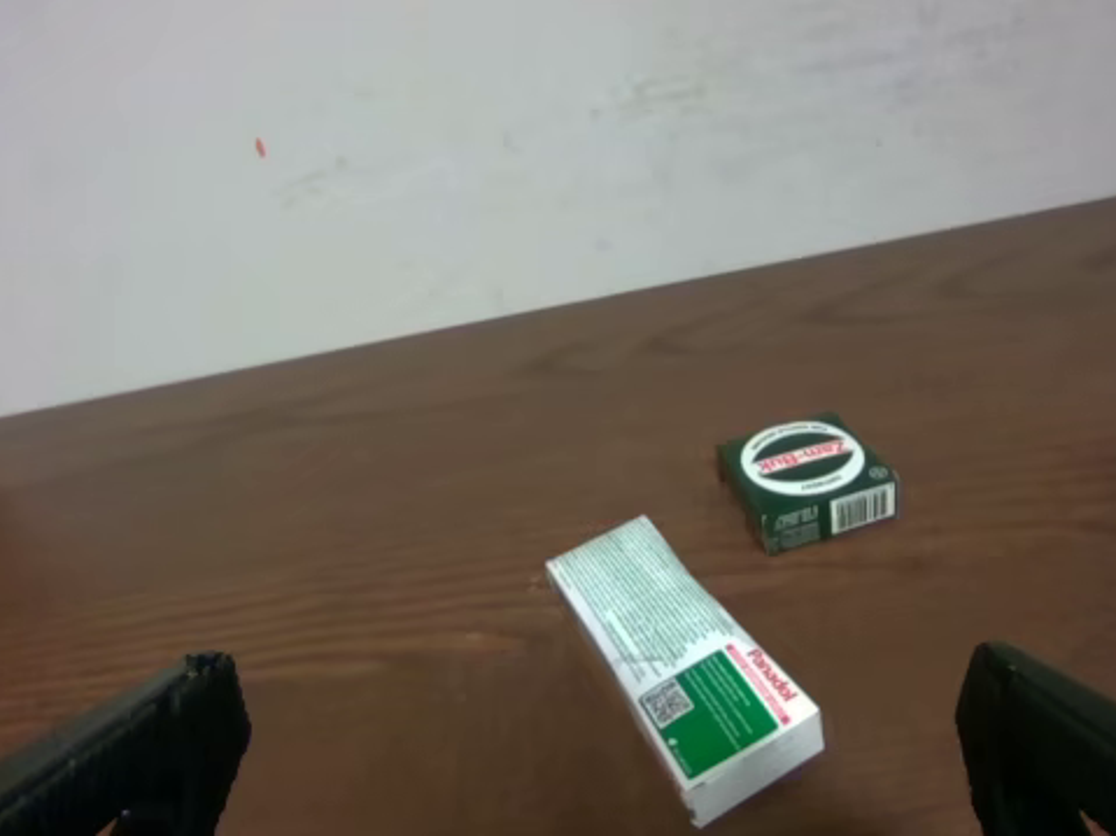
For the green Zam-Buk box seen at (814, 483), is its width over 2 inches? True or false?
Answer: True.
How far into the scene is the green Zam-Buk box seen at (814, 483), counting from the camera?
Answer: It's about 335 millimetres away.
